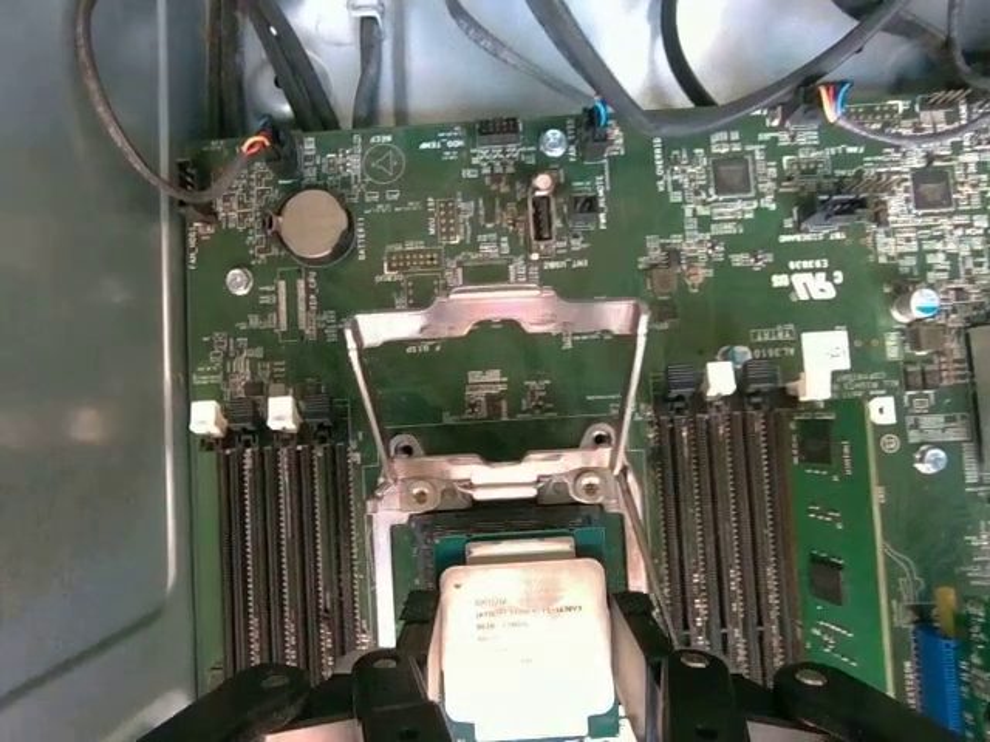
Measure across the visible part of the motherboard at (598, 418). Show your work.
Physical size ≈ 21.7 cm
Opposite edges: (193, 412), (978, 425)
Size in the image = √((978 − 193)² + (425 − 412)²) = 785 px
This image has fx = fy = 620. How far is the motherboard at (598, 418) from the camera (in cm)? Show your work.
Depth = focal length × physical size ÷ size in the image = 620 × 21.7 ÷ 785 = 17.1 cm
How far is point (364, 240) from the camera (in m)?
0.180
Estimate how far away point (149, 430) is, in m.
0.162
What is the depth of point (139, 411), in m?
0.159
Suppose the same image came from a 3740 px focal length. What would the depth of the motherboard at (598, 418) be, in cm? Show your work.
Depth = focal length × physical size ÷ size in the image = 3740 × 21.7 ÷ 785 = 103.4 cm
